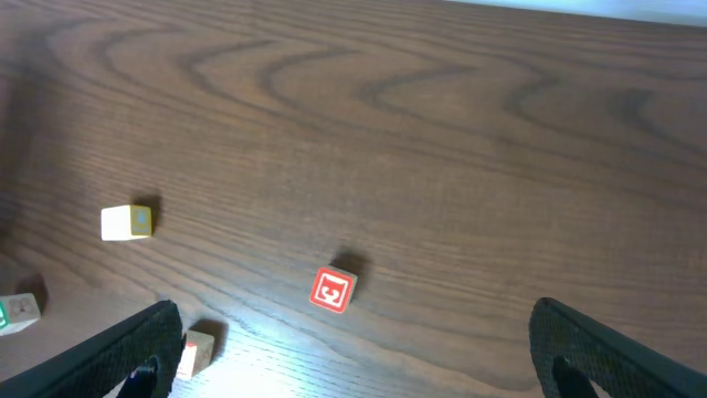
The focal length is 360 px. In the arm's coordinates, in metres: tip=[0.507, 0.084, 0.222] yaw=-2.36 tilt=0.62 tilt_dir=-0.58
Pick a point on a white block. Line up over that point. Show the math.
White block: pixel (20, 314)
Going straight down, the gripper lands at: (389, 281)
Offset right in the picture ≈ -0.360 m
Offset up in the picture ≈ -0.038 m
Picture right, in the arm's axes = (cos(yaw), sin(yaw)) = (cos(-2.36), sin(-2.36)) = (-0.710, -0.704)
Picture up, in the arm's axes = (-sin(yaw), cos(yaw)) = (0.704, -0.710)
Move = offset right · picture right + offset up · picture up = -0.360 · (-0.710, -0.704) + (-0.038) · (0.704, -0.710) = (0.229, 0.280) m
Goal = tip + move = (0.507, 0.084) + (0.229, 0.280) = (0.736, 0.364) m
Distance to move = √(0.229² + 0.280²) = 0.362 m
Already lined up (within 0.02 m)? 0.362 ≥ 0.02, so no
